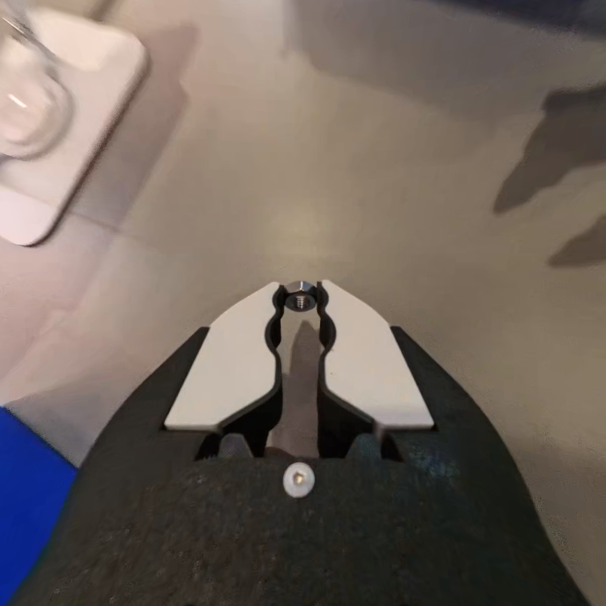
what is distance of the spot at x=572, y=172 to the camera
It's about 16.9cm away.
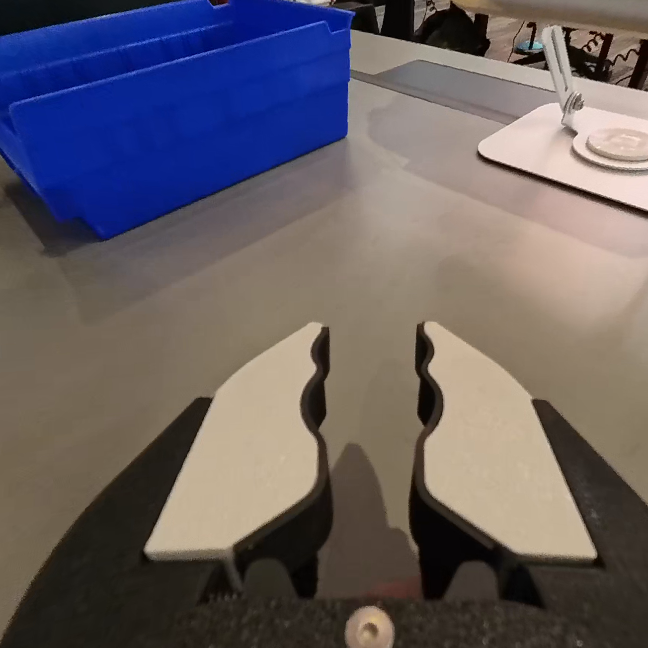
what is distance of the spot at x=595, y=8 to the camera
It's about 24.5cm away.
